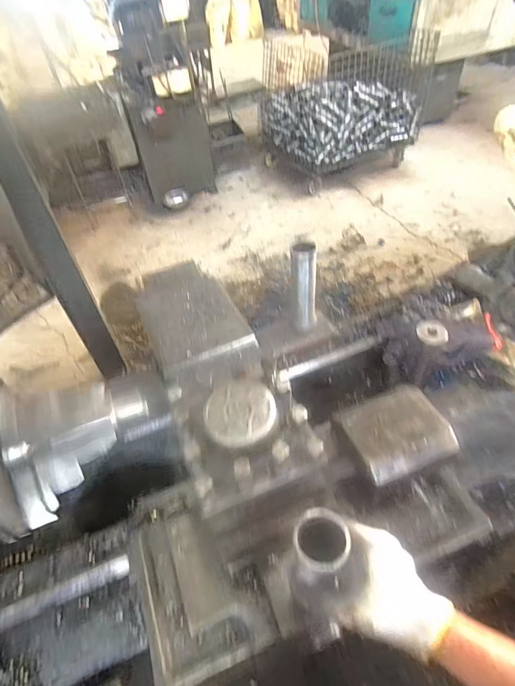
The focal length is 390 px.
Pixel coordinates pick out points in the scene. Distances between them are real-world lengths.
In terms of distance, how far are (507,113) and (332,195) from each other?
62.75 inches

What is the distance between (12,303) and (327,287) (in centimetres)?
171.9

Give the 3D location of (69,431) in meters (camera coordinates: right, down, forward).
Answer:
(-0.247, 0.117, 0.504)

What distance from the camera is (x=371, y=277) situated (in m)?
2.152

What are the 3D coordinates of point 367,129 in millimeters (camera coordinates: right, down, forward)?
(714, -1382, 2539)

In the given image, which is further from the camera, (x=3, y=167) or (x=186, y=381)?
(x=3, y=167)

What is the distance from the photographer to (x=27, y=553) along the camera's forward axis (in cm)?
63.2

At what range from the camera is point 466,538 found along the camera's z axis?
52.8 cm

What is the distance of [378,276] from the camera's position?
2152 millimetres

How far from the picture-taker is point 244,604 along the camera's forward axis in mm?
491

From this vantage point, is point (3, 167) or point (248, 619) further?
point (3, 167)

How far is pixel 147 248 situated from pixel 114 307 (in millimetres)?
511

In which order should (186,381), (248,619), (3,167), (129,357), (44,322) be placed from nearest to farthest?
(248,619) → (186,381) → (3,167) → (129,357) → (44,322)

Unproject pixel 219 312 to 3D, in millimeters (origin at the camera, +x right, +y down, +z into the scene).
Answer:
(-76, -61, 779)

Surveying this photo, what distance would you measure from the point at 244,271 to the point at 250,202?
0.773 metres

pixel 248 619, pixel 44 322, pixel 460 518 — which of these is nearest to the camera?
pixel 248 619

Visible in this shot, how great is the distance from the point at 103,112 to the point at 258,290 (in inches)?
55.36

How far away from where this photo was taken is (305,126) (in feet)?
8.325

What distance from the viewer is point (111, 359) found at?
1088mm

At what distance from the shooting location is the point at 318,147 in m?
2.549

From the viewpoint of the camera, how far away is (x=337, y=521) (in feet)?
1.198

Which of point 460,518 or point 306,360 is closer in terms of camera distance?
point 460,518

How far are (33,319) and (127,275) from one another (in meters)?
0.591
